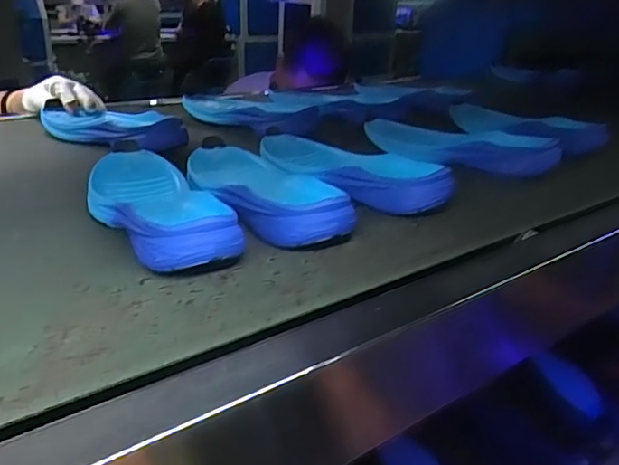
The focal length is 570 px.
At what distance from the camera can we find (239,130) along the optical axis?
90.5cm

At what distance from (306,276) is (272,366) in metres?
0.129

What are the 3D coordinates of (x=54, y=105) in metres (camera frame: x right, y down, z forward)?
(-0.392, -0.195, 0.880)

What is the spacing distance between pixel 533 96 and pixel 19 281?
142.5cm

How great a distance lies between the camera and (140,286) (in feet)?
1.425

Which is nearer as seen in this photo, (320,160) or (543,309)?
(320,160)

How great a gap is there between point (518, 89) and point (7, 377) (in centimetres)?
155.7

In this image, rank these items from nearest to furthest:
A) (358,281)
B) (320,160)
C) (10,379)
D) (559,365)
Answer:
(10,379) → (358,281) → (320,160) → (559,365)

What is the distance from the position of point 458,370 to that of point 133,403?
0.747 meters

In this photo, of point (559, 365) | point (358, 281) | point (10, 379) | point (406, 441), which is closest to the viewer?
point (10, 379)

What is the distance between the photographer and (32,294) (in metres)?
0.417

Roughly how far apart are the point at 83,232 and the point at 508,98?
55.88 inches

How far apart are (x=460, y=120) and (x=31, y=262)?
0.740 meters

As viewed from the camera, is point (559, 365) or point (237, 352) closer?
point (237, 352)

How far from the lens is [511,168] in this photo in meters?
0.732

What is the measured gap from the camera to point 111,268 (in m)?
0.462

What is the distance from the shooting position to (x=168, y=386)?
0.317 meters

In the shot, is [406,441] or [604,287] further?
[604,287]

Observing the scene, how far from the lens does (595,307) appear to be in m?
1.193

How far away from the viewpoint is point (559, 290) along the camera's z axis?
1.168 m

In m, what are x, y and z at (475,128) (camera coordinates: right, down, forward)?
(0.274, -0.172, 0.942)

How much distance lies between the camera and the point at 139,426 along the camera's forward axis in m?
0.289

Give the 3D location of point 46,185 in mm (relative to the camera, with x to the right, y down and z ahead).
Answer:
(-294, -52, 641)
